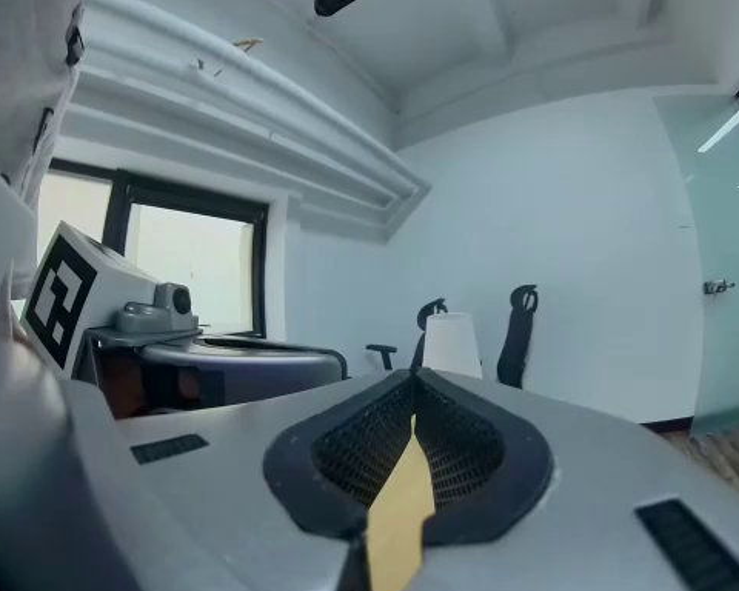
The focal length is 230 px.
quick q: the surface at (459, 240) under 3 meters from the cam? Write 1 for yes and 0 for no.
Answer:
1
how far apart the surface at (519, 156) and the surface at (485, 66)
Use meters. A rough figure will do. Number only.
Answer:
1.1
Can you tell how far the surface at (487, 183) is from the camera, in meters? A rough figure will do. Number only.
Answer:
1.4
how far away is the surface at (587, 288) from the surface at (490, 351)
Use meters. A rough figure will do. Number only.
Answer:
0.8
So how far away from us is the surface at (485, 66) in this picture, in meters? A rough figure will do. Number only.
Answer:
1.3
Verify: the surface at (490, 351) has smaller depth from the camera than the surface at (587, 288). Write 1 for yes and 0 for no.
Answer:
0
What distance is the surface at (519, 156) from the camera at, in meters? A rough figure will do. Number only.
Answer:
1.2
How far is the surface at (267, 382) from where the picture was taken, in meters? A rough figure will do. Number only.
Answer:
0.1
